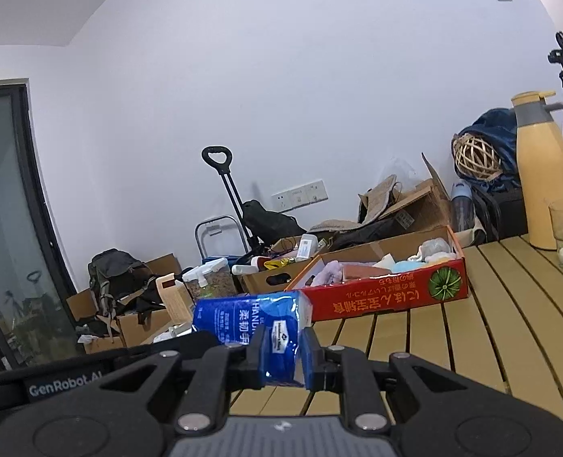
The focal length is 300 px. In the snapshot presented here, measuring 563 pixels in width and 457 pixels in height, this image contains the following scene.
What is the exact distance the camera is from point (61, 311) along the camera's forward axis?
60.91 inches

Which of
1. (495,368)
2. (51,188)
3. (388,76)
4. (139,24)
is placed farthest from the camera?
(51,188)

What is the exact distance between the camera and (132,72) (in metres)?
1.51

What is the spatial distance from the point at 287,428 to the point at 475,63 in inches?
54.97

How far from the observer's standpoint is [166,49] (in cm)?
140.1

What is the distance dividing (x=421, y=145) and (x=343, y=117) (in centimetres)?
34.0

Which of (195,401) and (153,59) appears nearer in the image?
(195,401)

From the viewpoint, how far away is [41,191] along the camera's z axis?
5.075 ft

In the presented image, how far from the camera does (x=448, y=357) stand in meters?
0.30

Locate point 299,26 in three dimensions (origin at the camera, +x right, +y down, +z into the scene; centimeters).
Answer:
(7.7, -93.6, 115.2)

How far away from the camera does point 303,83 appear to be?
1222 mm

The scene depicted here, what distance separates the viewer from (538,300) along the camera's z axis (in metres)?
0.31

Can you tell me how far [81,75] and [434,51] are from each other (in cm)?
224.1

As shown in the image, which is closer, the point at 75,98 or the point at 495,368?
the point at 495,368

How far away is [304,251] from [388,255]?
217mm

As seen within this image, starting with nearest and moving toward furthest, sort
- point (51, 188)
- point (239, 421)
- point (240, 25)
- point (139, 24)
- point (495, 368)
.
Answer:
point (239, 421) → point (495, 368) → point (240, 25) → point (139, 24) → point (51, 188)

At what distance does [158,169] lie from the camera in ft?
5.25

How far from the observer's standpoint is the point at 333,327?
493 millimetres

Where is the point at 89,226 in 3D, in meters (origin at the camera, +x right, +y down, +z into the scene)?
(-1.308, -0.052, 1.766)

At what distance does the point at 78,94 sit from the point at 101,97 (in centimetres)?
31.1

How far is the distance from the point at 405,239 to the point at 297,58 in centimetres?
98.2

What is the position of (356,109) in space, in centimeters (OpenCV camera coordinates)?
(31.1, -50.6, 116.9)
